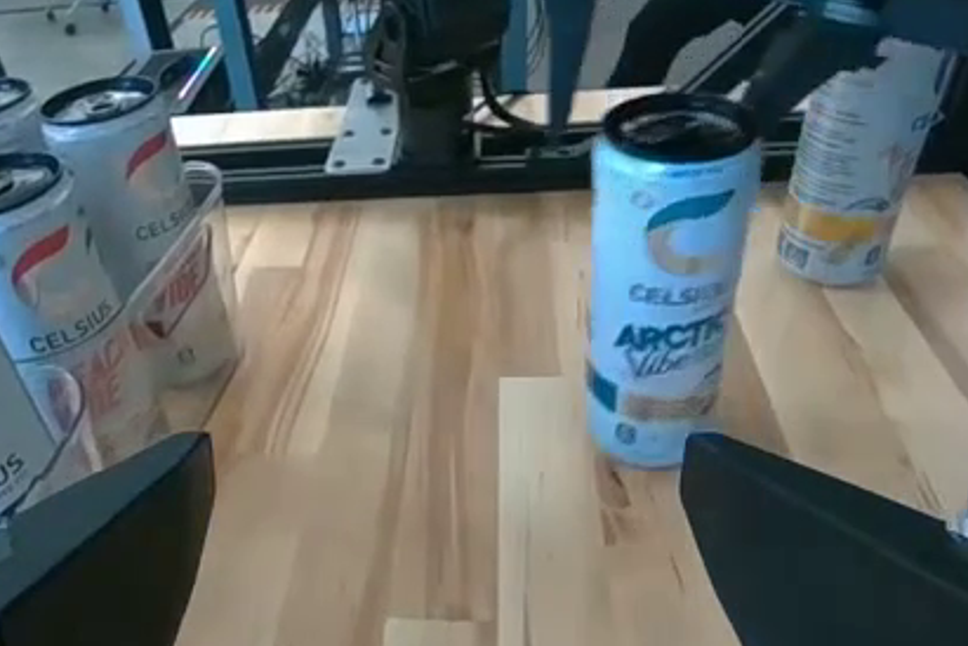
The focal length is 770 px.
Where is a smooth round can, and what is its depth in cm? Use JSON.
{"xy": [109, 133], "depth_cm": 33.8}
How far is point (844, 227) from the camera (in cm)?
40.8
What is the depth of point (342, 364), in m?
0.433
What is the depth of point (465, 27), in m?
0.496
